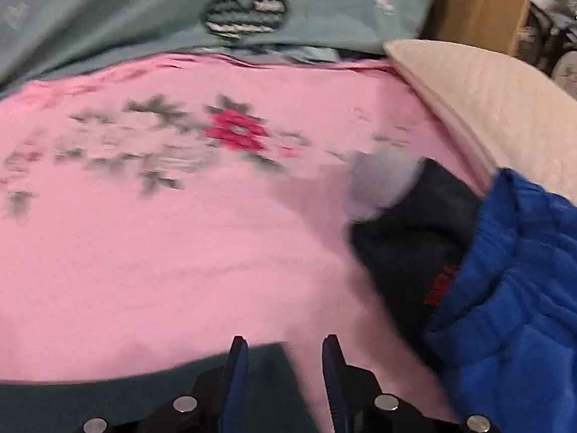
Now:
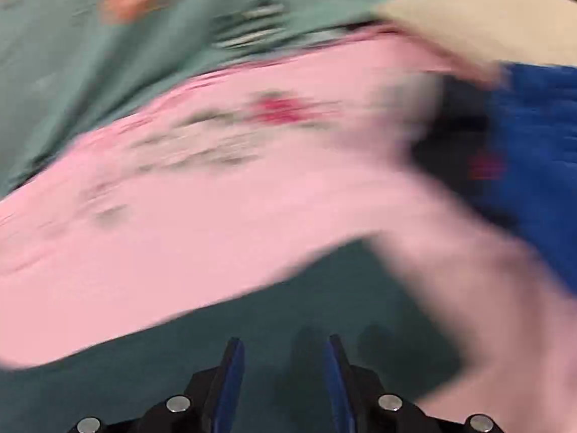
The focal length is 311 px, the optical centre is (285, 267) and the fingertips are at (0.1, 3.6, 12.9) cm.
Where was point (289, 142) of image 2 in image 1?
[229, 176]
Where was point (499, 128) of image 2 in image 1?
[469, 246]
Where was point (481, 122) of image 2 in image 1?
[449, 227]
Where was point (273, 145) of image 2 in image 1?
[211, 174]
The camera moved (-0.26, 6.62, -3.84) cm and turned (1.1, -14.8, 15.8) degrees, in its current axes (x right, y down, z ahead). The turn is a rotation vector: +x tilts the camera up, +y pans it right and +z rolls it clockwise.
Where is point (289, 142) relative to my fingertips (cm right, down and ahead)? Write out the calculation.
Same point in image 1: (229, 176)
Lens distortion: too large to triangulate
Estimated depth ≈ 32.2 cm
Right of the camera ≈ 0.4 cm
Down from the camera ≈ -13.6 cm
Offset = (right, down, depth) - fingertips = (0.4, -13.6, 32.2) - (0.1, 3.6, 12.9) = (0.3, -17.2, 19.3) cm
Is that point where the fingertips would close? no
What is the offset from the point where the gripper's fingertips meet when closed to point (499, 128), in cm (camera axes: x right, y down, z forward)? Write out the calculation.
Same point in image 1: (469, 246)
Lens distortion: too large to triangulate
Estimated depth ≈ 20.0 cm
Right of the camera ≈ 18.3 cm
Down from the camera ≈ -11.9 cm
Offset = (right, down, depth) - fingertips = (18.3, -11.9, 20.0) - (0.1, 3.6, 12.9) = (18.2, -15.5, 7.1) cm
Is that point where the fingertips would close? no
